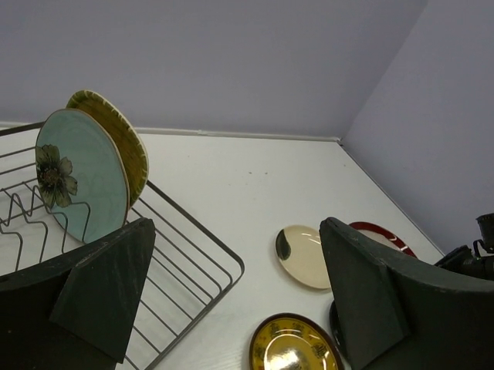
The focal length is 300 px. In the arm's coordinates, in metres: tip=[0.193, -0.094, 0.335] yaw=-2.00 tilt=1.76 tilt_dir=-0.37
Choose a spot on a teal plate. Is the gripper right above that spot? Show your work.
Teal plate: at (79, 167)
Spot straight below the gripper: below the picture
Gap right in the picture ≈ -0.178 m
Gap up in the picture ≈ 0.242 m
Picture right, in the arm's axes = (cos(yaw), sin(yaw)) = (cos(-2.00), sin(-2.00)) = (-0.416, -0.909)
Picture up, in the arm's axes = (-sin(yaw), cos(yaw)) = (0.909, -0.416)
Move = gap right × picture right + gap up × picture up = -0.178 × (-0.416, -0.909) + 0.242 × (0.909, -0.416) = (0.294, 0.061) m
Target = tip + move = (0.193, -0.094) + (0.294, 0.061) = (0.487, -0.033) m
Length of the move = √(0.294² + 0.061²) = 0.300 m
Lined up (within 0.02 m)? 0.300 ≥ 0.02, so no
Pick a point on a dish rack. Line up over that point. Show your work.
Dish rack: at (194, 269)
Spot straight below the gripper: below the picture
Gap right in the picture ≈ 0.018 m
Gap up in the picture ≈ 0.196 m
Picture right, in the arm's axes = (cos(yaw), sin(yaw)) = (cos(-2.00), sin(-2.00)) = (-0.416, -0.909)
Picture up, in the arm's axes = (-sin(yaw), cos(yaw)) = (0.909, -0.416)
Move = gap right × picture right + gap up × picture up = 0.018 × (-0.416, -0.909) + 0.196 × (0.909, -0.416) = (0.171, -0.098) m
Target = tip + move = (0.193, -0.094) + (0.171, -0.098) = (0.364, -0.192) m
Length of the move = √(0.171² + (-0.098)²) = 0.197 m
Lined up to begin with (within 0.02 m)? 0.197 ≥ 0.02, so no
